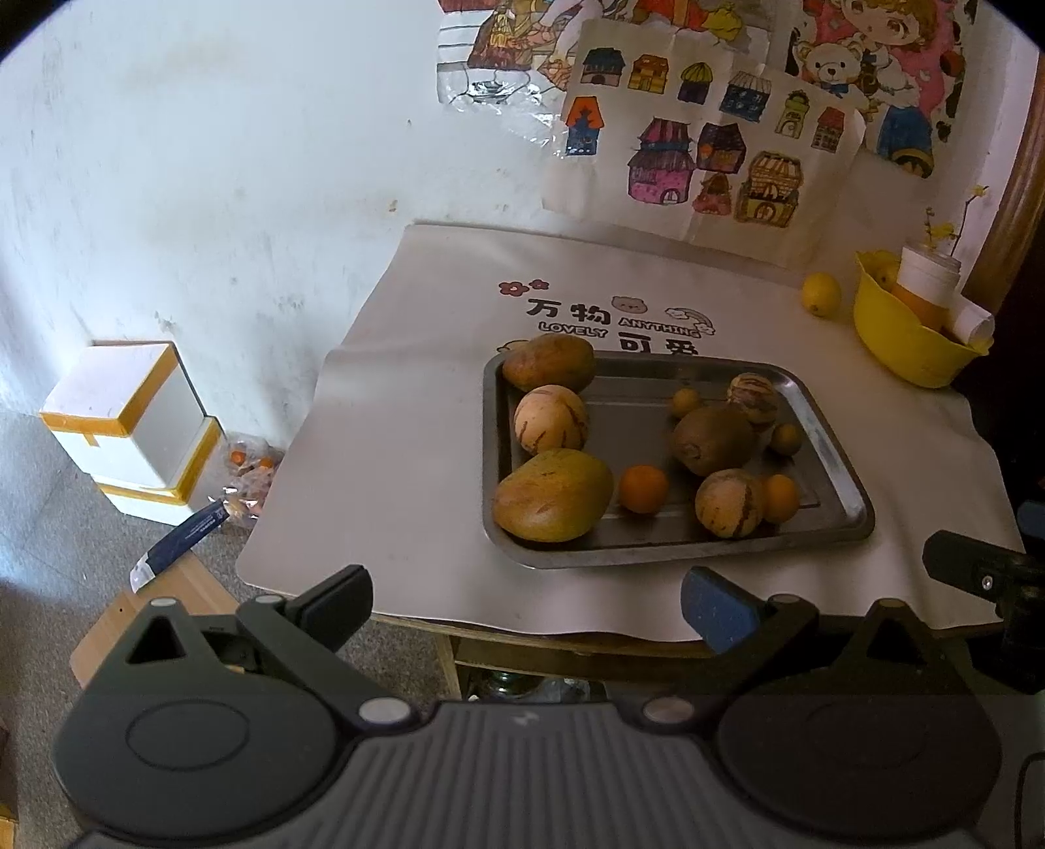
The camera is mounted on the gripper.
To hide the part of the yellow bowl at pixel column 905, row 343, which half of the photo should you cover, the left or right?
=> Right.
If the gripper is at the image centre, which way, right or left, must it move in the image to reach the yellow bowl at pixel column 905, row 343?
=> Right.
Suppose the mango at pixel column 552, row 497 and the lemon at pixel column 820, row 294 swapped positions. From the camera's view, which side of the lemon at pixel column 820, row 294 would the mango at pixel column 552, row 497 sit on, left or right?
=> Right.
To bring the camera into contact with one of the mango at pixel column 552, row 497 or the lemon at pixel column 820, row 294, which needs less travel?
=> The mango.
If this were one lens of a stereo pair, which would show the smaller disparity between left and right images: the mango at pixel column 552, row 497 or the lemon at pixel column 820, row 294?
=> The lemon.
